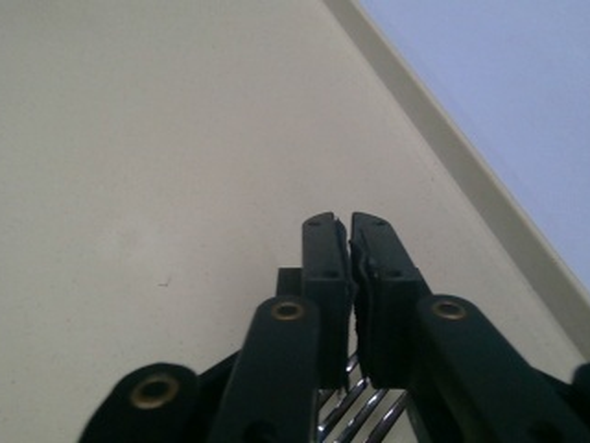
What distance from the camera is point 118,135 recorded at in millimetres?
185

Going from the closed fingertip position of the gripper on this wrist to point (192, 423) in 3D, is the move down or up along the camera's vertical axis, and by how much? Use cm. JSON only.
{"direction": "down", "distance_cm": 2.0}

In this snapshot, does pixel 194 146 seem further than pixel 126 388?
Yes

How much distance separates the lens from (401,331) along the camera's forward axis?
75 millimetres

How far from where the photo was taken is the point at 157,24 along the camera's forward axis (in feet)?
0.72

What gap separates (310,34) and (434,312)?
183 mm

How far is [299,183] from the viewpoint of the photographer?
0.558 ft

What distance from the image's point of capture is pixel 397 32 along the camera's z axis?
0.697 feet

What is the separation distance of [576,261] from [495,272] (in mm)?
34

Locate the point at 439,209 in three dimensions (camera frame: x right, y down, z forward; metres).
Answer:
(0.059, -0.005, 0.162)

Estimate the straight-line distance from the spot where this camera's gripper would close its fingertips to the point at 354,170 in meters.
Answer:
0.07

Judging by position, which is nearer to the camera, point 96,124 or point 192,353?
point 192,353

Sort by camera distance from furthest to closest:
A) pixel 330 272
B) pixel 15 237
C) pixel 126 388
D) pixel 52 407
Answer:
pixel 15 237 > pixel 52 407 > pixel 330 272 > pixel 126 388

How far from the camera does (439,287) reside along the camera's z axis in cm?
14.8

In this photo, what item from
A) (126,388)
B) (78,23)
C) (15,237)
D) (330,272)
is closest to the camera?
(126,388)

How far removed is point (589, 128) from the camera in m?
0.18

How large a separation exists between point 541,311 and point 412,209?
0.06 metres

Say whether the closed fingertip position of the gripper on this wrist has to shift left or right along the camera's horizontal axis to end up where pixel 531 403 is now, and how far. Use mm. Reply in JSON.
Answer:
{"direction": "right", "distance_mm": 17}

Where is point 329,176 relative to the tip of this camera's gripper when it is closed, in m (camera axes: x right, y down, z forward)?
(0.002, -0.026, 0.059)

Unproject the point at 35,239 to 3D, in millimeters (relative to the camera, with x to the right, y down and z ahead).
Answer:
(-104, 7, 163)

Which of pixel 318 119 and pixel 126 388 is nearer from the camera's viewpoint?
pixel 126 388

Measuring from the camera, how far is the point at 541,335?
13.9 cm

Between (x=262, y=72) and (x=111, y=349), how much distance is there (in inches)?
5.52

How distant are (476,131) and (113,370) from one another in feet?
0.58

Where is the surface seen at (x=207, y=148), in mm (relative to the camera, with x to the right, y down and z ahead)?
(-39, -32, 180)

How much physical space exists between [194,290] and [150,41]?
5.54 inches

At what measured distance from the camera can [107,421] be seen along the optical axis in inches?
1.99
